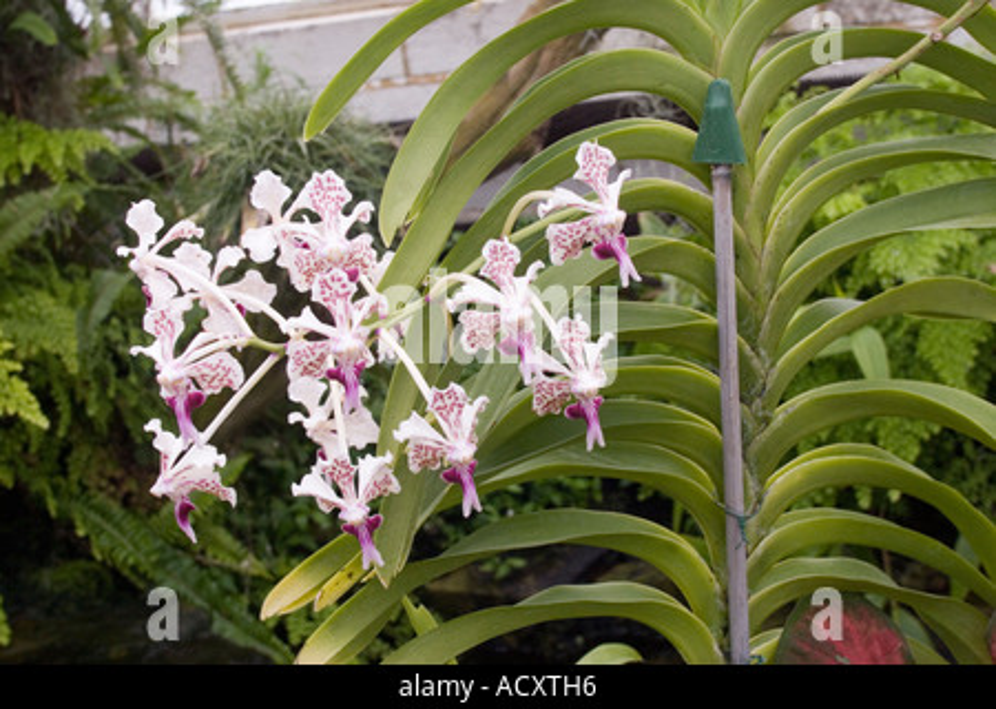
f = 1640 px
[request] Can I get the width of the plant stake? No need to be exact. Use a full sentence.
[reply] To grasp the plant stake, the gripper must open about 8 millimeters.
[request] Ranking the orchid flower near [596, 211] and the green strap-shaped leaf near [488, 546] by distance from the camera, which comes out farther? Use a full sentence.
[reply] Looking at the orchid flower near [596, 211] and the green strap-shaped leaf near [488, 546], the one further back is the green strap-shaped leaf.
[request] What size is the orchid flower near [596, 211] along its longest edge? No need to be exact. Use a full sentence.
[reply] The estimated length of the orchid flower near [596, 211] is 64 millimeters.
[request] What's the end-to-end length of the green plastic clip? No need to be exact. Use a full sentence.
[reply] The object referred to as the green plastic clip is roughly 37 millimeters long.
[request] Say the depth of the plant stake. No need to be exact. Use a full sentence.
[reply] From the look of it, the plant stake is 747 millimeters from the camera.
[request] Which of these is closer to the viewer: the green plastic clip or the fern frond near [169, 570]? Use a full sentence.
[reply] Of the green plastic clip and the fern frond near [169, 570], the camera is closer to the green plastic clip.
